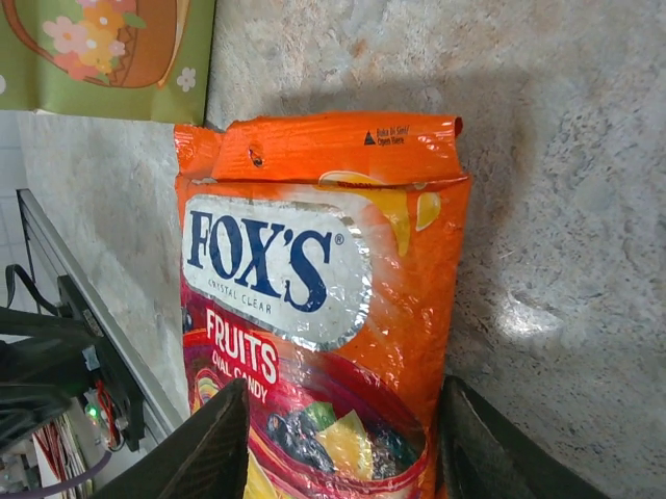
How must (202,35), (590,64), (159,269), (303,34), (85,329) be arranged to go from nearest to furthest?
1. (590,64)
2. (303,34)
3. (202,35)
4. (85,329)
5. (159,269)

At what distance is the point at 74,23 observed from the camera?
115 mm

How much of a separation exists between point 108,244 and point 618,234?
1.032ft

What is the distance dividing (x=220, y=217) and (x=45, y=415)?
0.404 ft

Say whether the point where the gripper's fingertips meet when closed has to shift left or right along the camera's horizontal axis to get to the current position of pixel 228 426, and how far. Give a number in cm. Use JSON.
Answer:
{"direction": "left", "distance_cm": 2.3}

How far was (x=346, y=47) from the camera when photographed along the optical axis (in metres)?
0.11

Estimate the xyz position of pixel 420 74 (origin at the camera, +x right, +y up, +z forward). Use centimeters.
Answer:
(1.9, 4.0, 9.2)

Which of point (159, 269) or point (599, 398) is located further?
point (159, 269)

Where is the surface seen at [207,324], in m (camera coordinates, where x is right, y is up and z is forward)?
(-0.045, -0.026, 0.142)

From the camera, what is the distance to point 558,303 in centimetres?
8.0

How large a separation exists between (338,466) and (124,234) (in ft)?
0.74

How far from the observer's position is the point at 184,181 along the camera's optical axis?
154mm

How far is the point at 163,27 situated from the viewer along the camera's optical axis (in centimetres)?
12.9

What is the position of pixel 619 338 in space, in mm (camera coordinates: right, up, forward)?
(52, -16, 74)

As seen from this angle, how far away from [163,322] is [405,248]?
0.675ft

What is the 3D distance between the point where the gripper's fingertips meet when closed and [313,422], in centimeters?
1.2

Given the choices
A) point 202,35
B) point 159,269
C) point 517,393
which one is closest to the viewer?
point 517,393

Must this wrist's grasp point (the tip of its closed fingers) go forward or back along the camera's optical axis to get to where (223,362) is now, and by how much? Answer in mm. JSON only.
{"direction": "forward", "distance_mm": 38}

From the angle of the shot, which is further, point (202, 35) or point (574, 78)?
point (202, 35)

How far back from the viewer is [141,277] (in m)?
0.26

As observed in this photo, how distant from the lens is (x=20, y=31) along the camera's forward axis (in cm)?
10.9

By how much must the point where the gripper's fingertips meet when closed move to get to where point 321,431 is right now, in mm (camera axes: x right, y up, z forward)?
(-6, -10, 4)

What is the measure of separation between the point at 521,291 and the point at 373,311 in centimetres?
3.2

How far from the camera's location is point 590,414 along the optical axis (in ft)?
0.26

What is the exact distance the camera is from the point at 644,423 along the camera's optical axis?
0.07 metres

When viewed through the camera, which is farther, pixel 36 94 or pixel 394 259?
pixel 36 94
